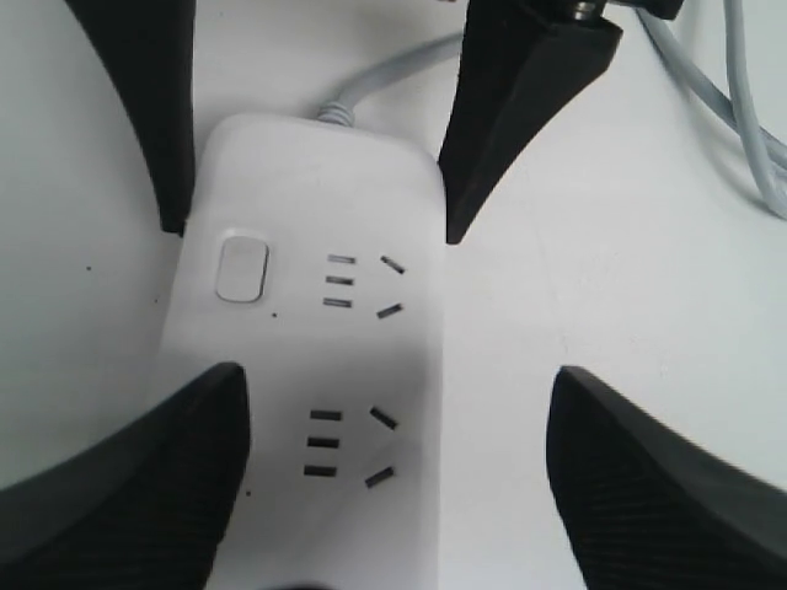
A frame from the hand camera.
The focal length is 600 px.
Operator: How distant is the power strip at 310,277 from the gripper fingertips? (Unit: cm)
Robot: The gap is 5.2 centimeters.
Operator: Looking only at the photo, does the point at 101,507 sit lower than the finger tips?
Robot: Yes.
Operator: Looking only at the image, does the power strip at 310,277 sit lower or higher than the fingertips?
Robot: The power strip at 310,277 is higher in the image.
